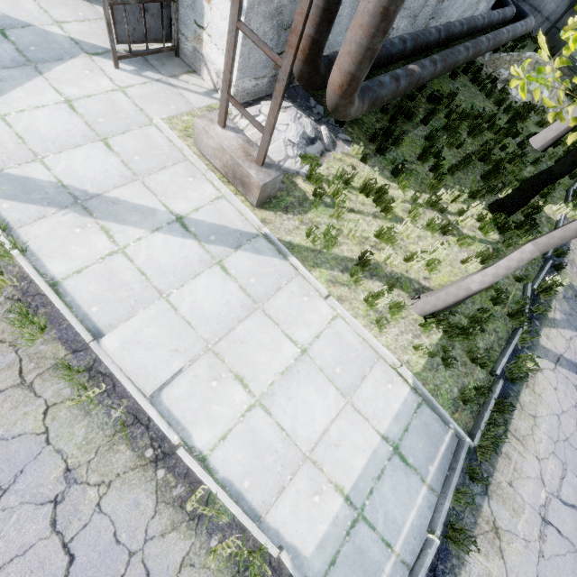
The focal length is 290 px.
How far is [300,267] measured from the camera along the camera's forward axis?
5023mm

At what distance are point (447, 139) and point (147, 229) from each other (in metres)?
8.84

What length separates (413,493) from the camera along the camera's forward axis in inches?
164

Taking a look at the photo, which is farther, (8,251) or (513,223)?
(513,223)

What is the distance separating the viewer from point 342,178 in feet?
21.0

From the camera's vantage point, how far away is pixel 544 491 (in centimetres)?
485

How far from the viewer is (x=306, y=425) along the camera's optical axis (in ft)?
13.4

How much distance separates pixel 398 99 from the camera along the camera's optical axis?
352 inches

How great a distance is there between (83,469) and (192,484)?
47.0 inches

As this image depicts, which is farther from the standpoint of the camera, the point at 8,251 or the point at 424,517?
the point at 424,517

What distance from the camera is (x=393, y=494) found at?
13.4 ft

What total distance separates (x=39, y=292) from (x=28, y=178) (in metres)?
1.90

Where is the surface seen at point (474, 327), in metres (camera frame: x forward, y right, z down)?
(5.44, 3.51, 0.74)

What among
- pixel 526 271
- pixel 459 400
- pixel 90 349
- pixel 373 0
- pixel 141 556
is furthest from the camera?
pixel 526 271

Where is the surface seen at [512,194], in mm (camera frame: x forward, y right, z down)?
(7406, 5751, -2419)

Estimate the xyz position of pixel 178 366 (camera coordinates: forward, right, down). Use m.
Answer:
(3.84, -1.47, 1.04)

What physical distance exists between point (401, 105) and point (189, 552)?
1066cm

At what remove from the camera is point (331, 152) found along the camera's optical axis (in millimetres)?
6805

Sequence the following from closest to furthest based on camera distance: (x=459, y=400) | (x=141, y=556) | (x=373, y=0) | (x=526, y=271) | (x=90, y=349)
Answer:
1. (x=141, y=556)
2. (x=90, y=349)
3. (x=373, y=0)
4. (x=459, y=400)
5. (x=526, y=271)

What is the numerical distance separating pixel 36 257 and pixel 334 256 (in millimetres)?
4590

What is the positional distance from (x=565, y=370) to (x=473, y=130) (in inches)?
304

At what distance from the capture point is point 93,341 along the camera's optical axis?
3584 mm

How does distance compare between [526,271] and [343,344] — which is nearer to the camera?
[343,344]
